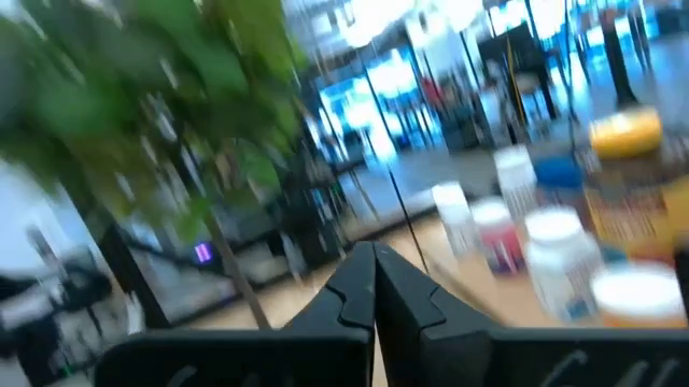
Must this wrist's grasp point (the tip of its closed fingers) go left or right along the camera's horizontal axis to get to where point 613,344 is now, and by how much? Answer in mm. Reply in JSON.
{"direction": "right", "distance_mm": 17}

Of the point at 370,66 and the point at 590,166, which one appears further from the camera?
the point at 370,66

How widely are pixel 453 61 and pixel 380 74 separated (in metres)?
0.661

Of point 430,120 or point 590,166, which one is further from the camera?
point 430,120

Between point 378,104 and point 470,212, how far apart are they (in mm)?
2955

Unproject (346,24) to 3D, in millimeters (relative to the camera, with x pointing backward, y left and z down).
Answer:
(-3162, -33, -1550)

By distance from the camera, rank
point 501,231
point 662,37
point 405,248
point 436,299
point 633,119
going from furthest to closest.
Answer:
point 662,37
point 405,248
point 501,231
point 633,119
point 436,299

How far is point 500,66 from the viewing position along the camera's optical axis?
2788 mm

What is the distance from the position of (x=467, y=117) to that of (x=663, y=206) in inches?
120.60

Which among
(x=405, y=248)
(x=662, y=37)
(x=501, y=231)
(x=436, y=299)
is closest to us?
(x=436, y=299)

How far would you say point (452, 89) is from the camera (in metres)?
3.145

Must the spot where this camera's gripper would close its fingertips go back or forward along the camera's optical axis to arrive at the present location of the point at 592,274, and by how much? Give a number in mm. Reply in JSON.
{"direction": "forward", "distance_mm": 187}

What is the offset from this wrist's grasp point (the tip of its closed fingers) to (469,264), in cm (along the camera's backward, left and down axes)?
(-30.0, -13.9, 6.4)

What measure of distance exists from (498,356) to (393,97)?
332.5 centimetres

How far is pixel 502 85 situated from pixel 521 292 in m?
2.854

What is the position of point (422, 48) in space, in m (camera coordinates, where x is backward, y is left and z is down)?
(-3.148, -0.723, -1.319)

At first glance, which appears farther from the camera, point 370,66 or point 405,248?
point 370,66

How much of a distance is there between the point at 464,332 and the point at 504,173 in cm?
43.1

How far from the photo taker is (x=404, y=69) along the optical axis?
3.194 meters

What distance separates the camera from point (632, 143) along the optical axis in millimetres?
269

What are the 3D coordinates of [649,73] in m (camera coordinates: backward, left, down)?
(-2.379, -2.108, -0.833)

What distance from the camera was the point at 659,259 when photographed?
11.10 inches

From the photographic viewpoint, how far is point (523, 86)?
2.739 m

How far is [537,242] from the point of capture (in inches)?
11.20

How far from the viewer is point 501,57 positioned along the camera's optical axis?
2.773 m

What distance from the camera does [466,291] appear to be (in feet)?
1.229

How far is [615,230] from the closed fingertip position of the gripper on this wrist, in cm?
28.4
